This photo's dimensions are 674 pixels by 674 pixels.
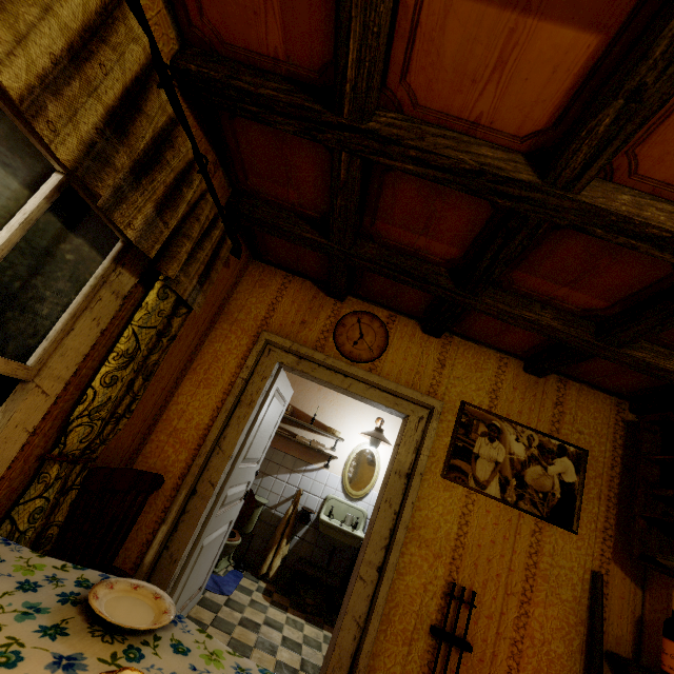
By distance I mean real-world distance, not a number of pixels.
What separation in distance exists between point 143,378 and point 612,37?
2.27 metres

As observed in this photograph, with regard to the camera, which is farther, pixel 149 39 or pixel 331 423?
pixel 331 423

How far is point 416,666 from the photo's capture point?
80.9 inches

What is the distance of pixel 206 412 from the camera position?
2514 millimetres

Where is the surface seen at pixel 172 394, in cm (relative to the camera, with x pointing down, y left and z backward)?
(43, 123, -252)

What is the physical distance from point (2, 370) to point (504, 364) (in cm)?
301

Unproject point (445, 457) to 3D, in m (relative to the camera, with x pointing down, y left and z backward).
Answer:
(0.88, -0.80, -2.46)

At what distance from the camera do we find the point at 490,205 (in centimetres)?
159

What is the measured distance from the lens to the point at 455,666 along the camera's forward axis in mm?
2062

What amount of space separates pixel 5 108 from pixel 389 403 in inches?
94.9

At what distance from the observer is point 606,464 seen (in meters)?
2.50

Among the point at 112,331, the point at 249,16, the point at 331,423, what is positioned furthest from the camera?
the point at 331,423

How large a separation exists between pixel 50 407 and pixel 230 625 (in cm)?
272

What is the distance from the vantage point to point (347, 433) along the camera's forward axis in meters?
5.07

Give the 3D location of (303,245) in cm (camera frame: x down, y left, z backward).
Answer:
(-62, 23, -230)

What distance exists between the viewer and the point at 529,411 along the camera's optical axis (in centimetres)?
261

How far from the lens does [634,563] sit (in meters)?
2.29

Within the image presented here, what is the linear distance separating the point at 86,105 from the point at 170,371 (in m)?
1.72

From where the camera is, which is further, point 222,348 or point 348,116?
point 222,348

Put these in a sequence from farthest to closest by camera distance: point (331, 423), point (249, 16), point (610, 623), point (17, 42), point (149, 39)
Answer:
point (331, 423), point (610, 623), point (249, 16), point (149, 39), point (17, 42)

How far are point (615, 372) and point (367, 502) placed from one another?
3509 millimetres

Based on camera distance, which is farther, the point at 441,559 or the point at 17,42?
the point at 441,559

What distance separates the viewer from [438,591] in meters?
2.19
